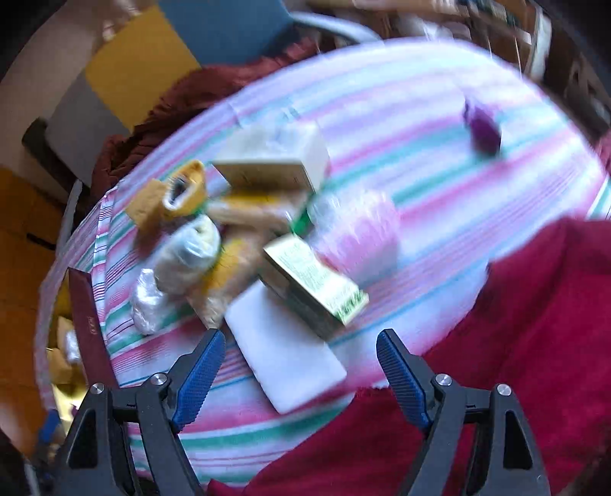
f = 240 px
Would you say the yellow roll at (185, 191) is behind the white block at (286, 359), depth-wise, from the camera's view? yes
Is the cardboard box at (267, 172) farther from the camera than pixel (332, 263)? yes
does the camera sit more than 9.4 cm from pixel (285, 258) yes
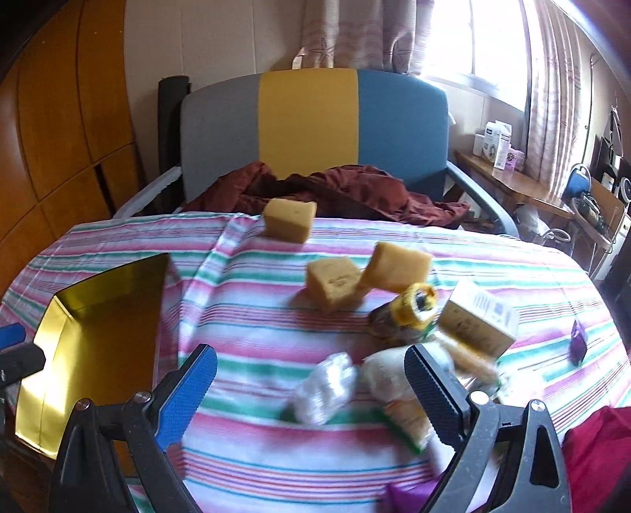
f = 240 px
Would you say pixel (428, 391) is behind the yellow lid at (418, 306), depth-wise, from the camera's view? no
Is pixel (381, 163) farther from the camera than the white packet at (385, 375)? yes
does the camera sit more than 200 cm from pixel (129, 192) no
